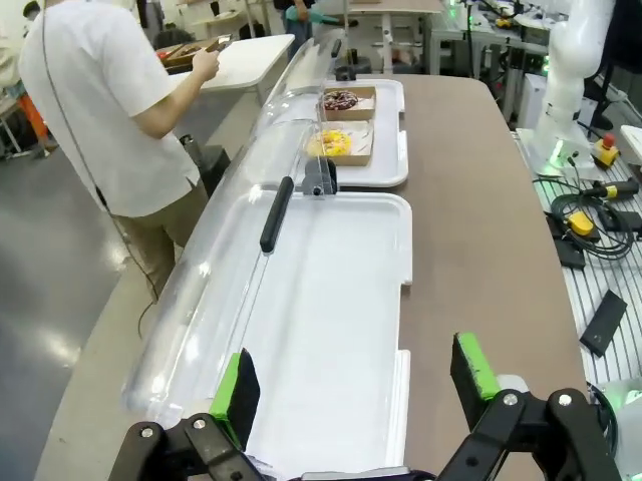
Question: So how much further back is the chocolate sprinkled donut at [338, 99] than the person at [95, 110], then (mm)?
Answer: 193 millimetres.

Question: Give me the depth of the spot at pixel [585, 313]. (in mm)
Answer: 580 millimetres.

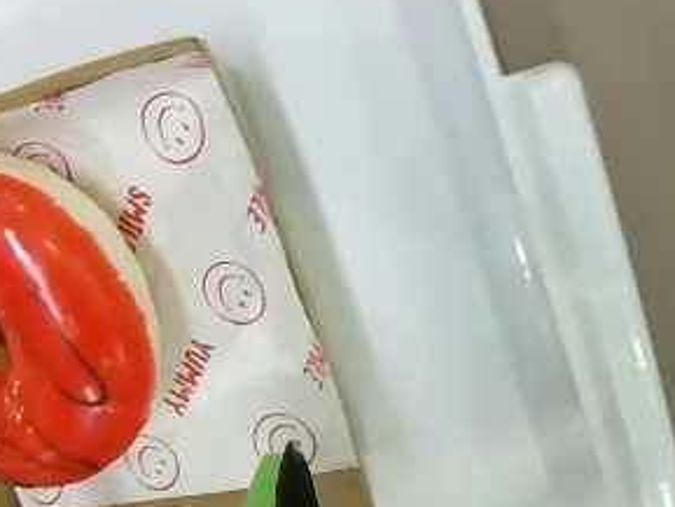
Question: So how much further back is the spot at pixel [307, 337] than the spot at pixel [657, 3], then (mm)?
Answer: 36 millimetres.

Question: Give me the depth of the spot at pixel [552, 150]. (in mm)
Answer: 169 millimetres.

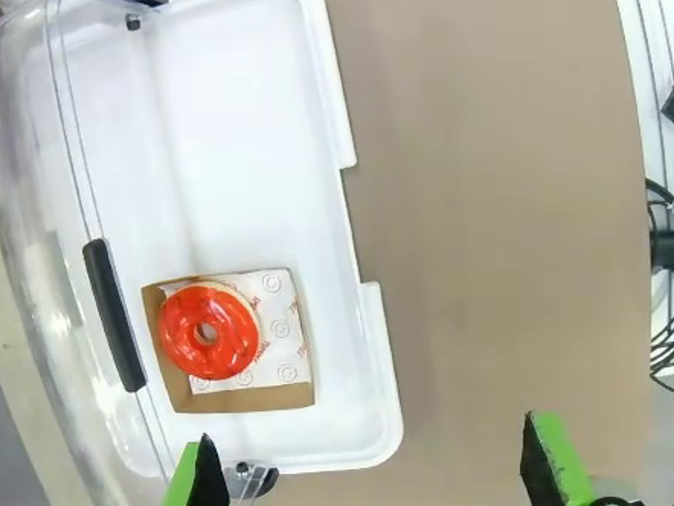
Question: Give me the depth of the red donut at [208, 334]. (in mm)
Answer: 482 millimetres.

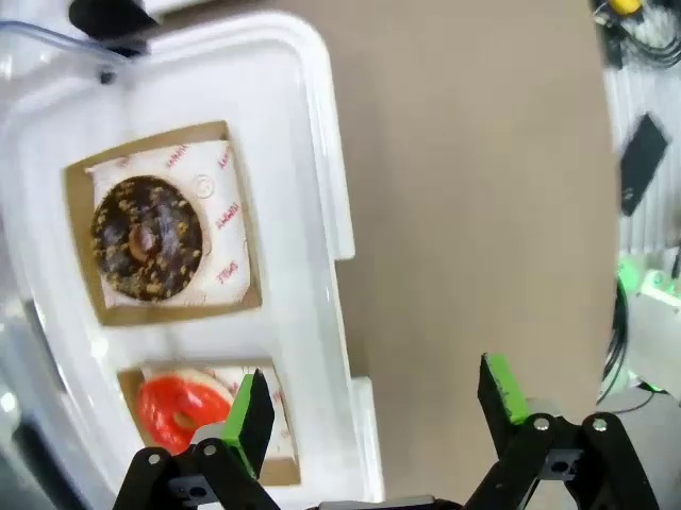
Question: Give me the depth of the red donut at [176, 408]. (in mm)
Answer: 281 millimetres.

